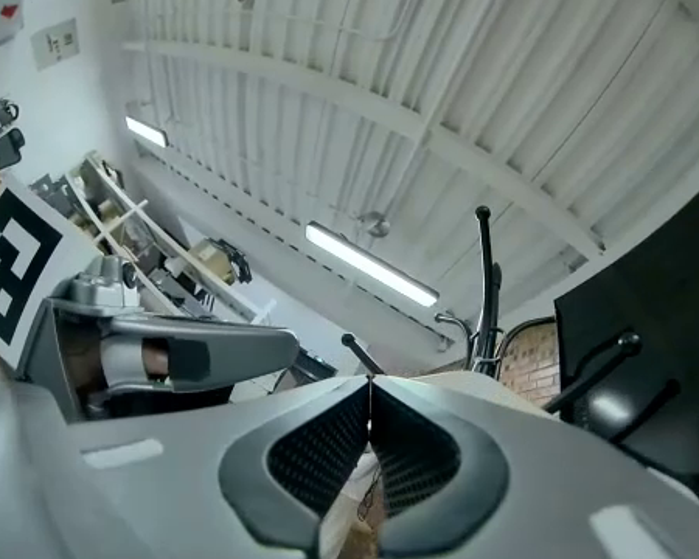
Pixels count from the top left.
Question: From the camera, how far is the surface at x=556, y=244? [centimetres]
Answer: That's 124.1 centimetres.

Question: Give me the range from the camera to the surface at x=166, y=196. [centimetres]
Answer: Roughly 298.8 centimetres.

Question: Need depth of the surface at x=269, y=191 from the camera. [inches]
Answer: Maybe 92.5 inches.

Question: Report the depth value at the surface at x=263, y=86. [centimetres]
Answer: I'd estimate 147.1 centimetres.

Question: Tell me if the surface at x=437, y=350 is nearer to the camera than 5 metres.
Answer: yes

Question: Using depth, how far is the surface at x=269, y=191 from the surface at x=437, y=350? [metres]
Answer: I'd say 2.554 metres.

